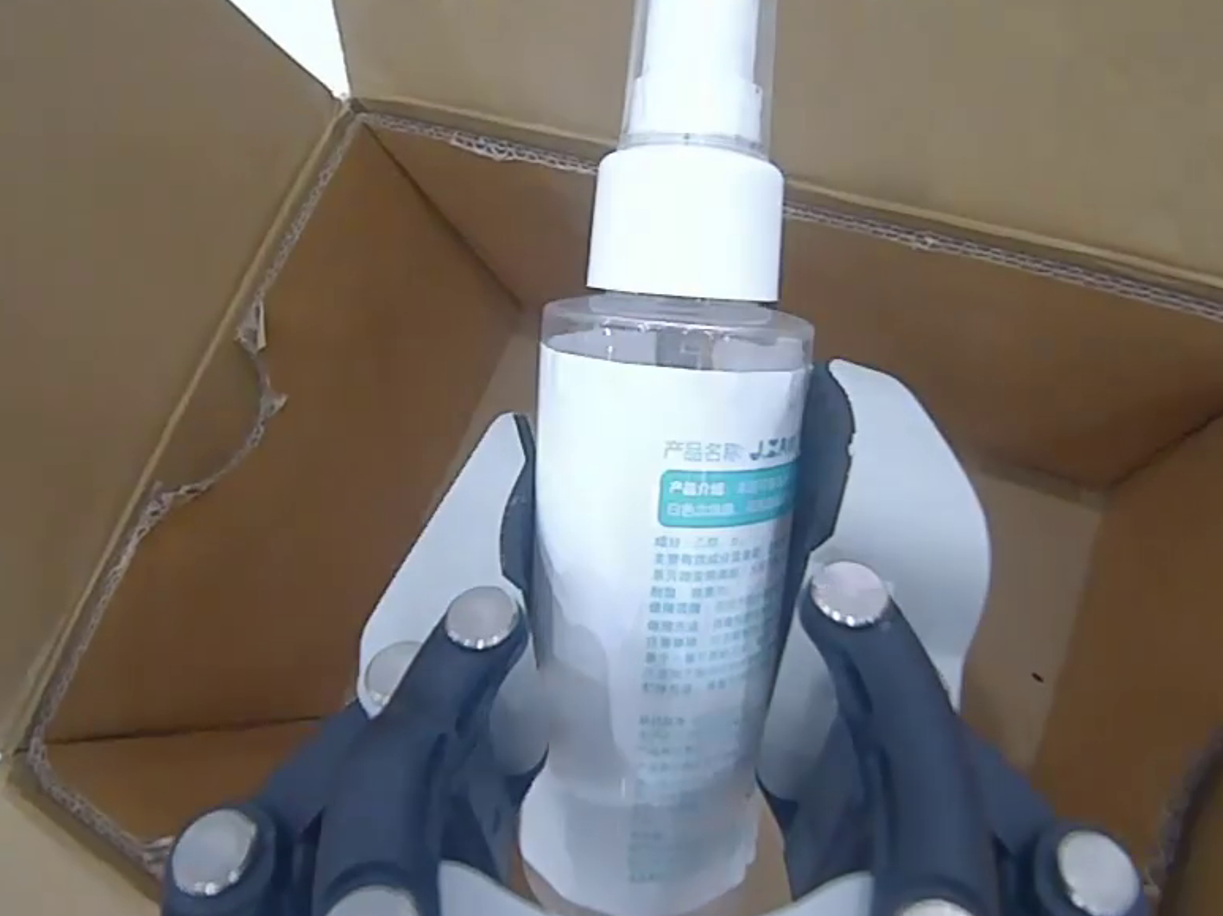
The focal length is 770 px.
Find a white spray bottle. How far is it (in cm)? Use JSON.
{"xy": [670, 377], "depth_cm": 9.9}
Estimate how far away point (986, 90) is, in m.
0.17
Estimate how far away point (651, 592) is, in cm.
10.4
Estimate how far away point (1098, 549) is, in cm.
29.9
